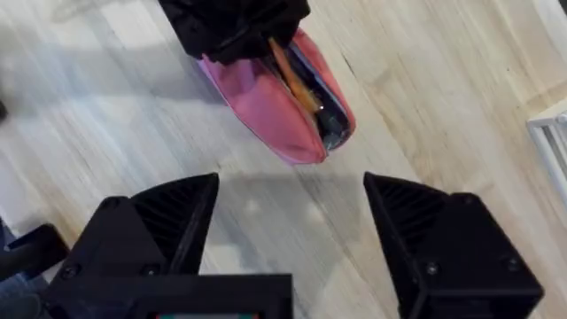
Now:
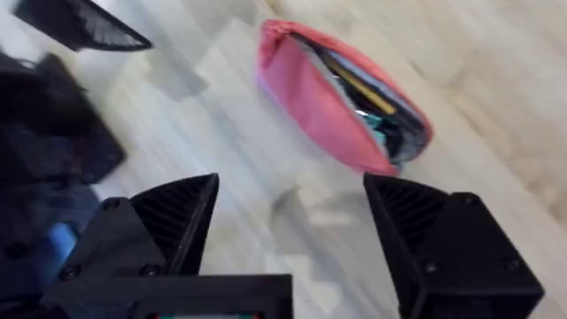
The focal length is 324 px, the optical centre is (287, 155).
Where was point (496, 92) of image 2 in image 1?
[410, 96]
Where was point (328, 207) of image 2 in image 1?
[249, 192]
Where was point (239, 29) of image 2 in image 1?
out of view
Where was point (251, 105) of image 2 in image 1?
[175, 76]
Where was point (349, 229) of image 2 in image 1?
[269, 213]
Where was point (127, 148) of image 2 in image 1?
[9, 106]
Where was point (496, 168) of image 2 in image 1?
[402, 164]
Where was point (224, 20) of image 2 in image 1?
out of view
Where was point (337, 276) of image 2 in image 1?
[254, 259]
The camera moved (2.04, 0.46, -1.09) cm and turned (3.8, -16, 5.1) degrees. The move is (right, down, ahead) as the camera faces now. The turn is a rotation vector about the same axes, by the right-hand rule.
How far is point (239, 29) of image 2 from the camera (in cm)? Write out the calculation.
Match in image 1: out of view, so can't triangulate
Depth ≈ 44.5 cm
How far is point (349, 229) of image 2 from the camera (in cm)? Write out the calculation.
Match in image 1: (269, 213)
Lens distortion: small
Corrected for the turn = (269, 213) rotated by (-3.8, 16, -5.1) degrees = (368, 235)
Shift in x = 368 - 349 = 19 px
Pixels from centre = 368 - 287 = 81 px
Depth = (focal length * move right - pixels from centre * move ahead) / shift = (324 * 2.04 - 81 * (-1.09)) / 19 = (660.96 - (-88.29)) / 19 = 749.25 / 19 = 39.4 cm
